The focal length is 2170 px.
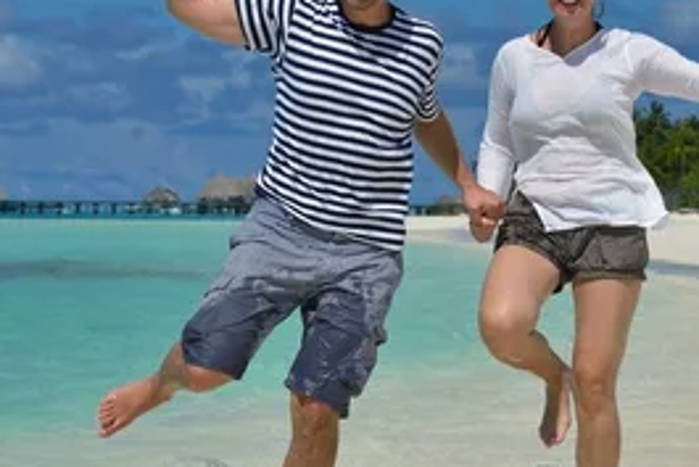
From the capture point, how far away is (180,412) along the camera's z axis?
1309 cm

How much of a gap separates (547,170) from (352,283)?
0.73m

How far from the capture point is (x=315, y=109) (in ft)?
21.2

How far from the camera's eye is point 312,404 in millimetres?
6658

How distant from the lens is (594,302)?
676 cm

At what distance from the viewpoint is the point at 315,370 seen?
6.62m

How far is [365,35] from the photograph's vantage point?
6.49 meters

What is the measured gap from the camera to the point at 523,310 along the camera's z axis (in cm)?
671

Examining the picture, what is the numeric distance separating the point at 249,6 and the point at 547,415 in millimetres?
1748

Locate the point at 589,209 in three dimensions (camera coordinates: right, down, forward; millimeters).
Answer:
(746, -73, 6724)

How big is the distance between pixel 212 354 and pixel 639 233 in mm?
1378

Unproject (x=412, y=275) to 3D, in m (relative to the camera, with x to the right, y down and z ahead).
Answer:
(1.18, 0.78, 40.34)

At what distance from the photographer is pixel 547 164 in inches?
267

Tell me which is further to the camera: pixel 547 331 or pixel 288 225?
pixel 547 331

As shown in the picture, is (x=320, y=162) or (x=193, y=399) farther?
(x=193, y=399)

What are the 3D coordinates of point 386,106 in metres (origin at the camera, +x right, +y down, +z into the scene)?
(0.11, -0.38, 6.44)

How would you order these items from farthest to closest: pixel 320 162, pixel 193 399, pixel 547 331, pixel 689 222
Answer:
pixel 689 222
pixel 547 331
pixel 193 399
pixel 320 162

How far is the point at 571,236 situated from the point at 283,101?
39.5 inches

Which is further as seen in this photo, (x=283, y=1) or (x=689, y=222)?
(x=689, y=222)

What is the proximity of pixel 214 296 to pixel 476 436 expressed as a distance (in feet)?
15.9

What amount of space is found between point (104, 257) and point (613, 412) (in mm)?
53223

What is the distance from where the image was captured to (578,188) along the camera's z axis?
6719mm

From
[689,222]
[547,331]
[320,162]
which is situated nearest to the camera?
[320,162]
